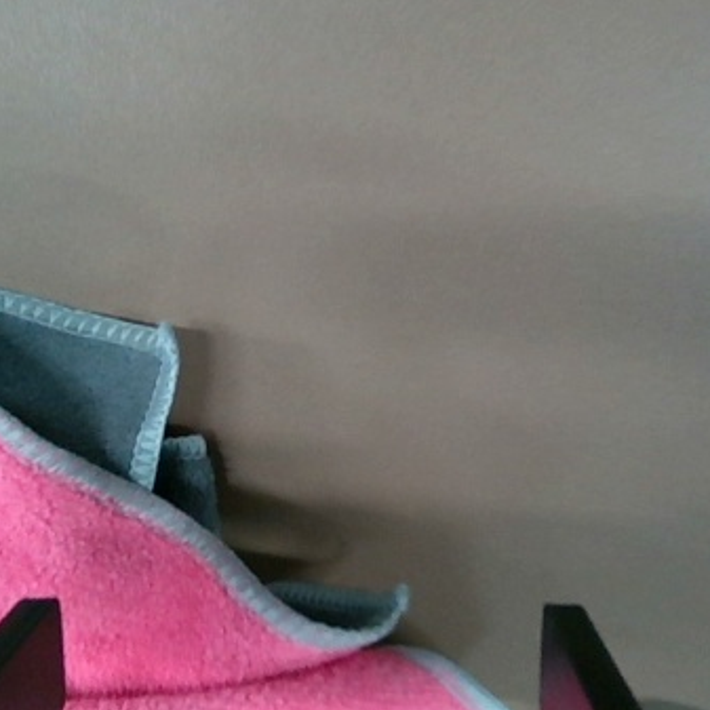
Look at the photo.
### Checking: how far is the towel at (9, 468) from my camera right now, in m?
0.185m

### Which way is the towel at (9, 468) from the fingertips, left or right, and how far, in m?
0.070m left

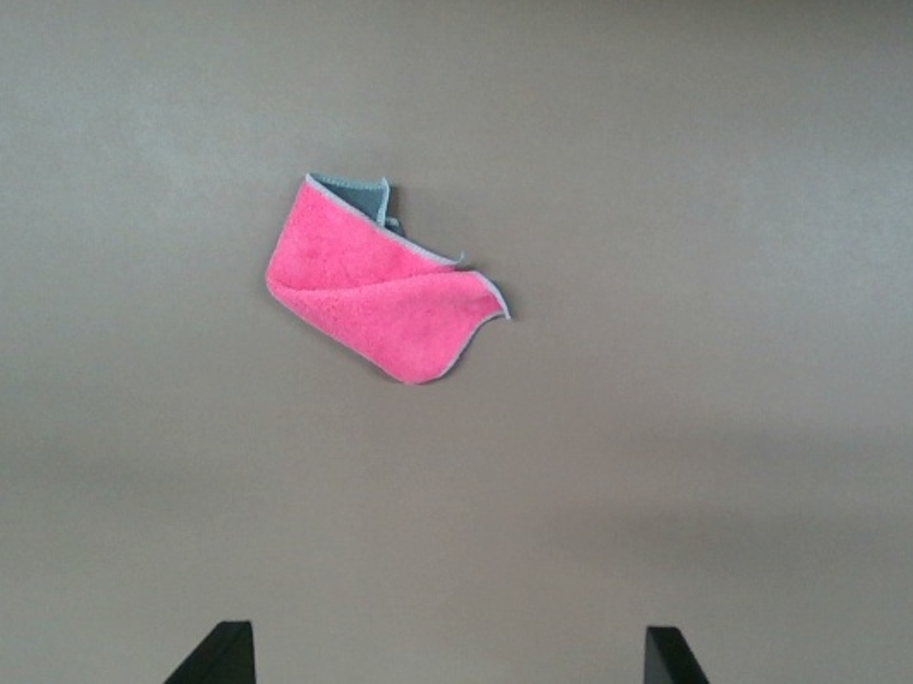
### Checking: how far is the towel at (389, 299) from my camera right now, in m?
0.518m

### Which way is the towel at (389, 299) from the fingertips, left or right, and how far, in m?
0.071m left

